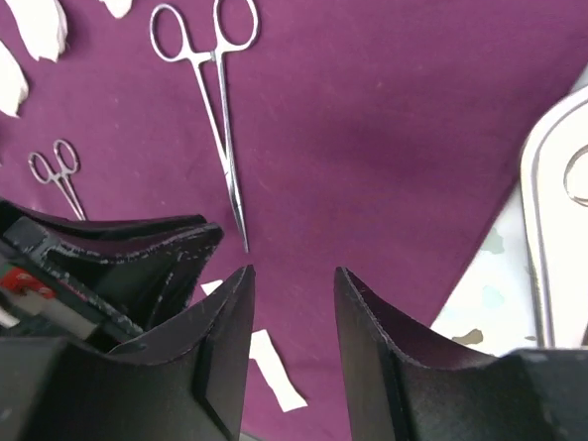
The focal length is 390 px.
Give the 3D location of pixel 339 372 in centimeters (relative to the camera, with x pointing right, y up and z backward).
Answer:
(3.3, -10.9, -27.8)

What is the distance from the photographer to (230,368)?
9.6 centimetres

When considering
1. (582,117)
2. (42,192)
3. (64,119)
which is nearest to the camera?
(582,117)

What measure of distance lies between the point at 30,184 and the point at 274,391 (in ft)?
0.956

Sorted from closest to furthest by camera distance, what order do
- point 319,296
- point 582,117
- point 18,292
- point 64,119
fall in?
point 18,292
point 582,117
point 319,296
point 64,119

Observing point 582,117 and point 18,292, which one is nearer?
point 18,292

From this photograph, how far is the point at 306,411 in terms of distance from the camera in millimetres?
311

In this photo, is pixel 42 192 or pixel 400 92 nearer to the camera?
pixel 400 92

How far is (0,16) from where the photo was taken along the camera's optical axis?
291 millimetres

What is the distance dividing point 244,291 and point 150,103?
0.625 ft

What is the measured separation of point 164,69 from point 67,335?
0.551 feet

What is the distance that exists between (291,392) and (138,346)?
10.35 inches

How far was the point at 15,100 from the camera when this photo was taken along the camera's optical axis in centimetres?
31.5

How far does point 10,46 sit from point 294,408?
1.184ft

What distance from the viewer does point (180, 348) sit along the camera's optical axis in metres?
0.073

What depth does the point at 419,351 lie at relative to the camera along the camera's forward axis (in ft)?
0.228

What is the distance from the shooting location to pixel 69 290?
14.6 centimetres

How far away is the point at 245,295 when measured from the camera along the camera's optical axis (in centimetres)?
12.0

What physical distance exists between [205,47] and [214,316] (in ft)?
0.597

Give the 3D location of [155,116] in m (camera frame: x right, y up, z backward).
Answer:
(-0.093, 0.070, -0.262)

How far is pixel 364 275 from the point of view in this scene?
23.7 centimetres

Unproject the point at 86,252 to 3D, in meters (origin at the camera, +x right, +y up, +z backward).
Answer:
(-0.081, -0.012, -0.152)

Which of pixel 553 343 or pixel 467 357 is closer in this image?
pixel 467 357
